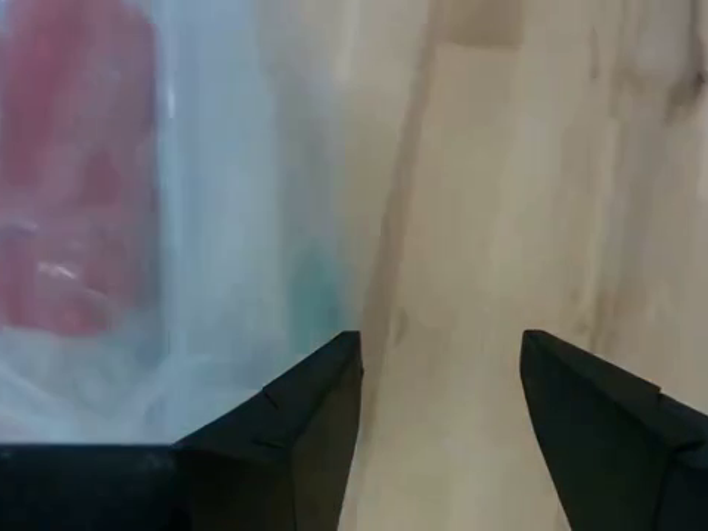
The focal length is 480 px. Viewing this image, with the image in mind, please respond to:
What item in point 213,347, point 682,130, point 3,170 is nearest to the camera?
point 682,130

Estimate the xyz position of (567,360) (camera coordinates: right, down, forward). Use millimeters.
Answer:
(38, 17, 83)

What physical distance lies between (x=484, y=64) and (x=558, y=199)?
0.267 ft

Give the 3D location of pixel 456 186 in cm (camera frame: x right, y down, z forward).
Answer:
(5.3, -4.1, 24.4)

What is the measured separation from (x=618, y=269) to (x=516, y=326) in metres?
0.056

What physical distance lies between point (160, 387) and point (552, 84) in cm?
26.9

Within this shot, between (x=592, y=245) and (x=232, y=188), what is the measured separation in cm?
19.5

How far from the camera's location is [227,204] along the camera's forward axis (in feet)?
0.909

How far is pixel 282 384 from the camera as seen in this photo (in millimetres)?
77

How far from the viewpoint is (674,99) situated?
22.0 centimetres

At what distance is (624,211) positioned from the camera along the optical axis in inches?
8.73

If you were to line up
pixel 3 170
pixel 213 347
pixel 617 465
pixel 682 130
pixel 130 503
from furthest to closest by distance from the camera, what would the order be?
pixel 3 170, pixel 213 347, pixel 682 130, pixel 617 465, pixel 130 503

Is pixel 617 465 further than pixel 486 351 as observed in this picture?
No

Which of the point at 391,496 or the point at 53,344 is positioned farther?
the point at 53,344

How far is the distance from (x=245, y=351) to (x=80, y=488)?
0.767 ft

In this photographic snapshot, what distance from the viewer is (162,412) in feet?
0.907

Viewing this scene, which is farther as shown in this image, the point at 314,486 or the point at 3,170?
the point at 3,170

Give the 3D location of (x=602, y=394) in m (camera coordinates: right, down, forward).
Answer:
(0.037, 0.019, 0.069)

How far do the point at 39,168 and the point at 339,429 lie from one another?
0.312 meters

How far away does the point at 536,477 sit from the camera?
8.72 inches

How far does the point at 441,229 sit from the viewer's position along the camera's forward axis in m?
0.244

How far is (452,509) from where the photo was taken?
230 millimetres

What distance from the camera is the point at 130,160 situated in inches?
11.65
